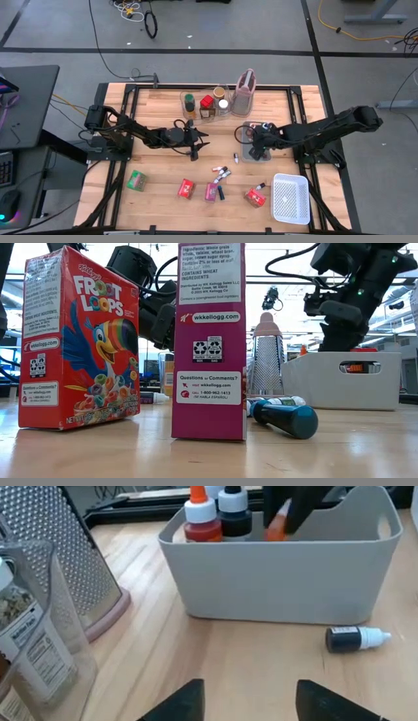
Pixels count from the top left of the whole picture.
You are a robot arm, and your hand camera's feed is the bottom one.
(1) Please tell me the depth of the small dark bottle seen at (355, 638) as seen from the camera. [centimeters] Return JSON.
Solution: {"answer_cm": 24.0}
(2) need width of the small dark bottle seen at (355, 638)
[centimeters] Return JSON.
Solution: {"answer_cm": 1.9}
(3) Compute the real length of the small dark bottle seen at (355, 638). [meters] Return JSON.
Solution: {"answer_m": 0.051}
